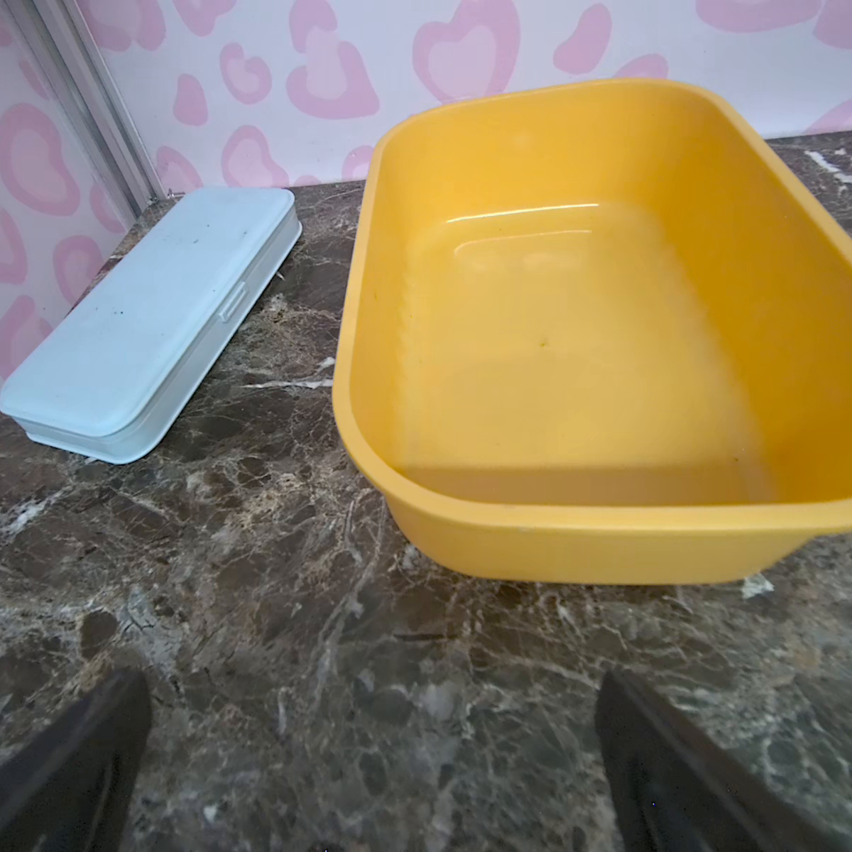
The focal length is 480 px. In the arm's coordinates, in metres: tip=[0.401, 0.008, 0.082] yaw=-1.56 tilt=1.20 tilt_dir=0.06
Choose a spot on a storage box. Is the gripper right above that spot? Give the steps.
Storage box: pixel (99, 392)
Spot straight below the gripper: (399, 757)
Offset right in the picture ≈ -0.134 m
Offset up in the picture ≈ 0.135 m
Picture right, in the arm's axes = (cos(yaw), sin(yaw)) = (cos(-1.56), sin(-1.56)) = (0.011, -1.000)
Picture up, in the arm's axes = (-sin(yaw), cos(yaw)) = (1.000, 0.011)
Move = offset right * picture right + offset up * picture up = -0.134 * (0.011, -1.000) + 0.135 * (1.000, 0.011) = (0.134, 0.135) m
New position = tip + move = (0.401, 0.008) + (0.134, 0.135) = (0.535, 0.143) m
Length of the move = sqrt(0.134^2 + 0.135^2) = 0.190 m
Lined up (within 0.02 m)? 0.190 >= 0.02, so no
